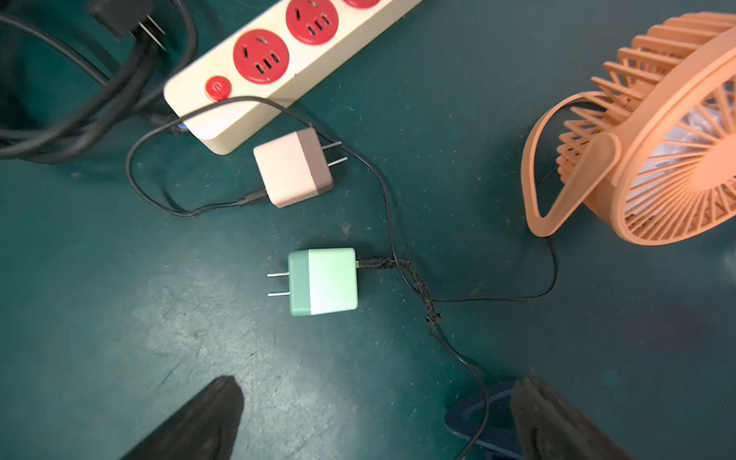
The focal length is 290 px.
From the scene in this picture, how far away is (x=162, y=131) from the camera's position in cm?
21.8

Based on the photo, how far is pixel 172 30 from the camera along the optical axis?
225 mm

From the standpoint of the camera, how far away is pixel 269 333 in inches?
8.50

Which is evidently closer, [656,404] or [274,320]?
[274,320]

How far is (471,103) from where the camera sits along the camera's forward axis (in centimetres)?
25.7

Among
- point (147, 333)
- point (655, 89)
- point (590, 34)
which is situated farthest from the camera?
point (590, 34)

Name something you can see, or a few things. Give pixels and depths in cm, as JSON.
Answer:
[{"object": "cream power strip", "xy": [308, 33], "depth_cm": 21.0}, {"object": "pink plug", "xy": [292, 169], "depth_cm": 19.7}, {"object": "orange desk fan", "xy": [685, 126], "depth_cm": 15.0}, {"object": "green plug", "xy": [323, 281], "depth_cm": 19.6}]

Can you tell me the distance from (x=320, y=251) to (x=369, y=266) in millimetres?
44

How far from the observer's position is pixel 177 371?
206mm

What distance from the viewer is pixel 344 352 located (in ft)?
0.728

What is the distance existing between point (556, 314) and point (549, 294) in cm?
1.7

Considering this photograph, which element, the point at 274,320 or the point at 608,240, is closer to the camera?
the point at 274,320

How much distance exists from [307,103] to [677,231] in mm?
268

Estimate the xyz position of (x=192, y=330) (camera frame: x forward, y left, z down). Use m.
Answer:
(0.210, 0.127, 0.068)

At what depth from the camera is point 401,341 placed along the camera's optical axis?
0.229m

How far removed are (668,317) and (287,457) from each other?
34.8 centimetres

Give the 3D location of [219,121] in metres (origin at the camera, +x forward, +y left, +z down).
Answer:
(0.199, 0.102, -0.070)

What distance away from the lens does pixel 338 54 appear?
8.90 inches
